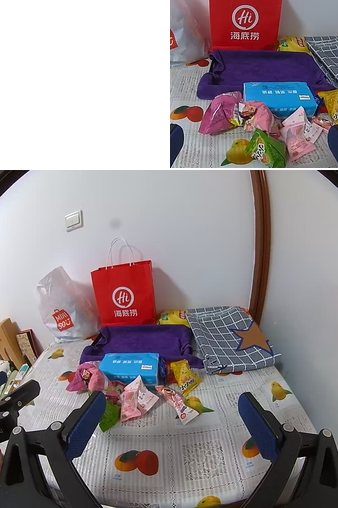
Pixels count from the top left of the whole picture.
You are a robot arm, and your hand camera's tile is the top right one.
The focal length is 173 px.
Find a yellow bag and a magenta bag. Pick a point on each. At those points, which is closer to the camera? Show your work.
Yellow bag: at (291, 43), depth ~ 64.9 cm
Magenta bag: at (219, 115), depth ~ 32.5 cm
Comparison: 32.5 < 64.9
Closer: magenta bag
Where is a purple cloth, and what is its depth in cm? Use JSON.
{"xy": [262, 68], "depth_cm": 56.5}
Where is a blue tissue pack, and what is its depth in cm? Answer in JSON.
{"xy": [277, 96], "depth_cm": 36.8}
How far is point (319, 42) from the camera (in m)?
0.66
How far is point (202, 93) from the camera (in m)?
0.42
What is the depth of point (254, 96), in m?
0.36
